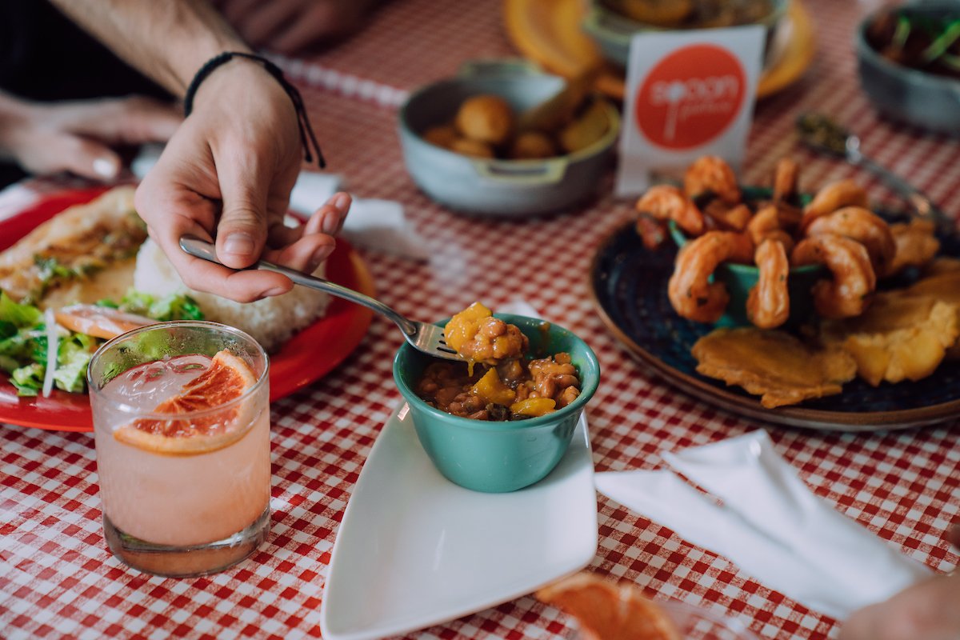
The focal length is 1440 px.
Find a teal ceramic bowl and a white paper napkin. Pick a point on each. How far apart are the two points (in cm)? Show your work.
Teal ceramic bowl: pixel (499, 441), depth ≈ 59.0 cm
White paper napkin: pixel (766, 523), depth ≈ 54.3 cm
Offset in the image plane ≈ 10.4 cm
Depth offset = 59.0 - 54.3 = 4.7 cm
Total distance = √(offset in the image plane² + depth offset²) = √(10.4² + 4.7²) = 11.4 cm
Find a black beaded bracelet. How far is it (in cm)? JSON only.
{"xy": [279, 78], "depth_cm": 75.1}
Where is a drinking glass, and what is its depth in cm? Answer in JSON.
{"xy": [182, 446], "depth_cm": 54.6}
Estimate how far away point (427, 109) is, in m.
0.885
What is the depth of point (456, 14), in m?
1.139
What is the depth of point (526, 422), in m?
0.584
